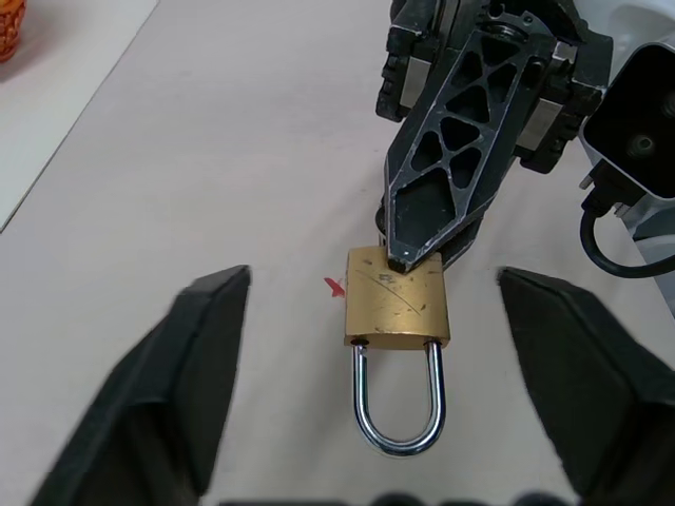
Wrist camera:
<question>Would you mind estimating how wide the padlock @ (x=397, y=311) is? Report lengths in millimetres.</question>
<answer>About 21 mm.</answer>
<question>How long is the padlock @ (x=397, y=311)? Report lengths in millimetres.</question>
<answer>About 41 mm.</answer>
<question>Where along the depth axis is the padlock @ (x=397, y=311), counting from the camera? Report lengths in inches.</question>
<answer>Roughly 3.9 in.</answer>
